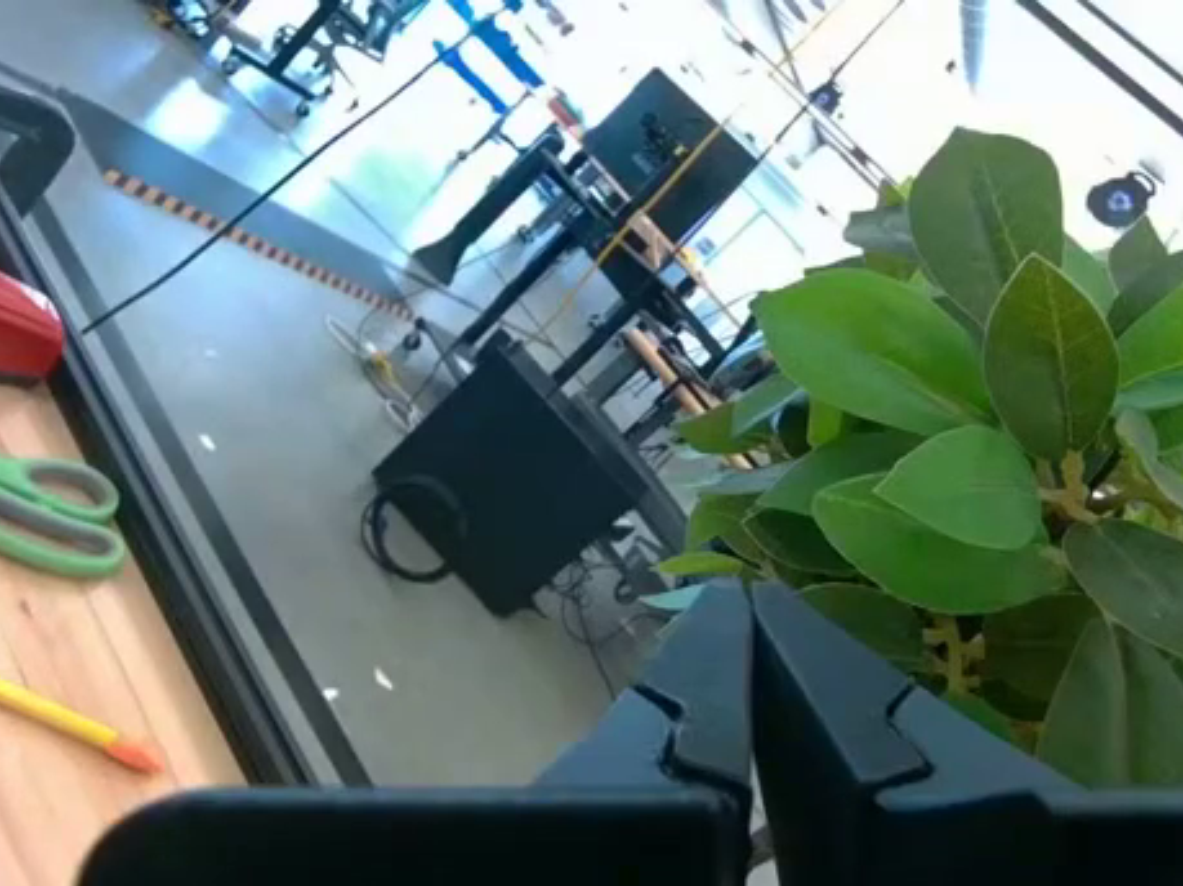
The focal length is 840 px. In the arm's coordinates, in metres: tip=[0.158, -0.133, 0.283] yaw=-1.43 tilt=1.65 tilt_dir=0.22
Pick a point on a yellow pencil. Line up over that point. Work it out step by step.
Yellow pencil: at (1, 691)
Where the gripper would land: below the image
Error right in the image ≈ -0.107 m
Error up in the image ≈ 0.201 m
Image right, in the arm's axes = (cos(yaw), sin(yaw)) = (cos(-1.43), sin(-1.43)) = (0.140, -0.990)
Image up, in the arm's axes = (-sin(yaw), cos(yaw)) = (0.990, 0.140)
Move = error right × image right + error up × image up = -0.107 × (0.140, -0.990) + 0.201 × (0.990, 0.140) = (0.184, 0.134) m
New position = tip + move = (0.158, -0.133) + (0.184, 0.134) = (0.342, 0.001) m
Distance to move = √(0.184² + 0.134²) = 0.228 m
Lined up before the move (within 0.02 m)? 0.228 ≥ 0.02, so no
